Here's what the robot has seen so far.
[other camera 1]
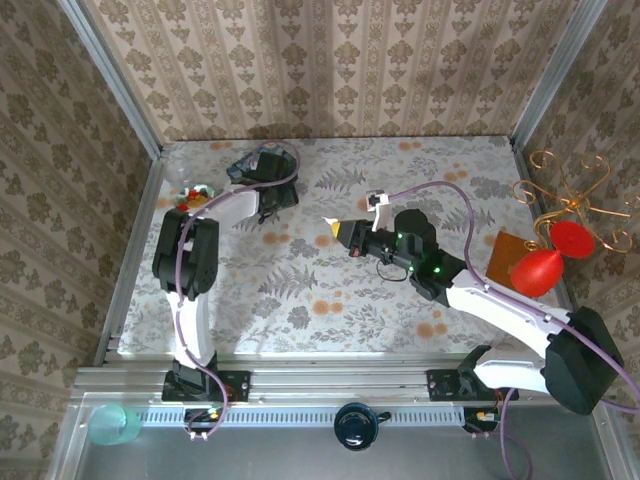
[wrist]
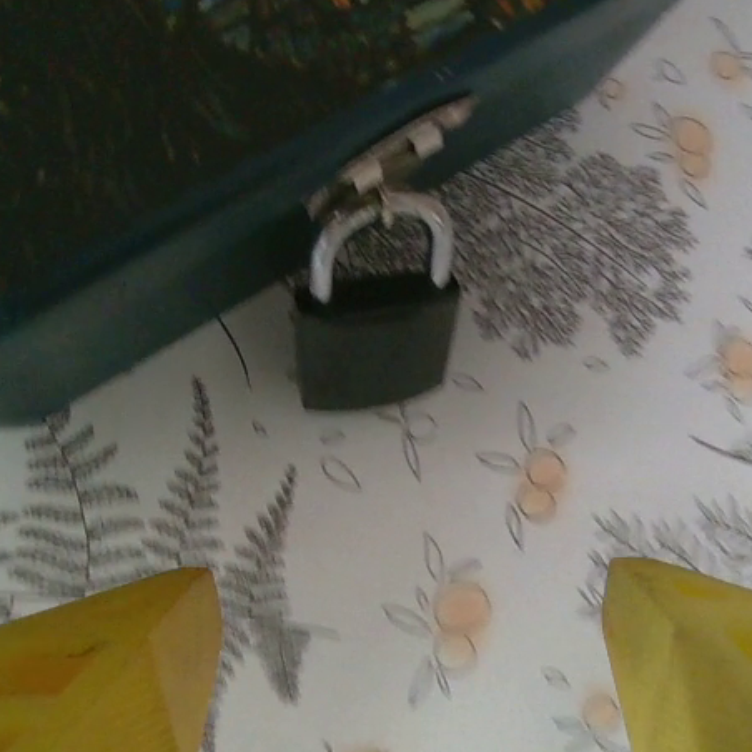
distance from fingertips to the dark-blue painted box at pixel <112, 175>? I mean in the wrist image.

68 mm

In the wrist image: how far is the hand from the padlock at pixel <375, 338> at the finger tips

48 mm

